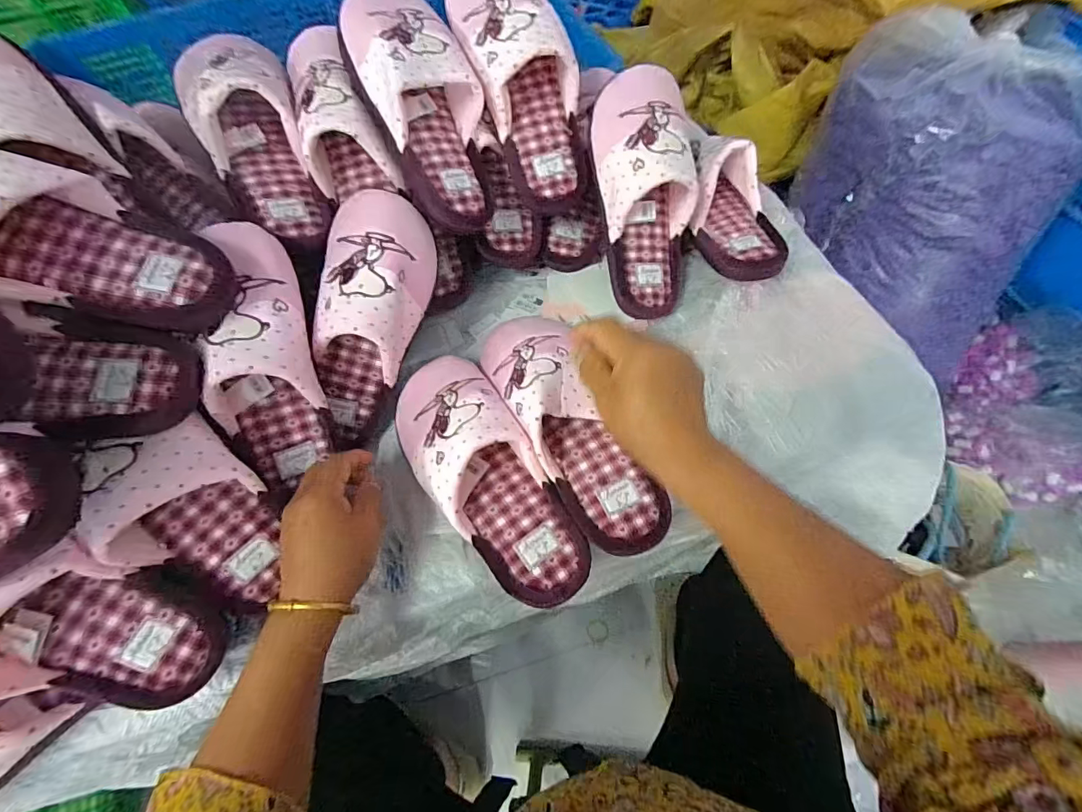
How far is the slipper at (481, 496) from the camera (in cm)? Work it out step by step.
Edge pixels: (415, 372), (567, 601)
Actual size parallel to the image plane: about 24.3 cm
Apparent size = sqrt((567 - 415)^2 + (601 - 372)^2) = 275 px
Focal length: about 460 px
Depth = focal length * actual size / apparent size = 460 * 24.3 / 275 = 40.6 cm
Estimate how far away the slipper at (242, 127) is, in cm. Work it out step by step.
Edge pixels: (221, 33), (291, 245)
Actual size parallel to the image plane: about 22.2 cm
Apparent size = sqrt((291 - 221)^2 + (245 - 33)^2) = 223 px
Depth = focal length * actual size / apparent size = 460 * 22.2 / 223 = 45.8 cm
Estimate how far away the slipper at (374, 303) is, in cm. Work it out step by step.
Edge pixels: (392, 192), (343, 449)
Actual size parallel to the image plane: about 25.7 cm
Apparent size = sqrt((392 - 343)^2 + (449 - 192)^2) = 262 px
Depth = focal length * actual size / apparent size = 460 * 25.7 / 262 = 45.1 cm
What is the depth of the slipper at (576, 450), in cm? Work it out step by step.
Edge pixels: (509, 322), (650, 550)
Actual size parallel to the image plane: about 24.5 cm
Apparent size = sqrt((650 - 509)^2 + (550 - 322)^2) = 268 px
Depth = focal length * actual size / apparent size = 460 * 24.5 / 268 = 42.1 cm
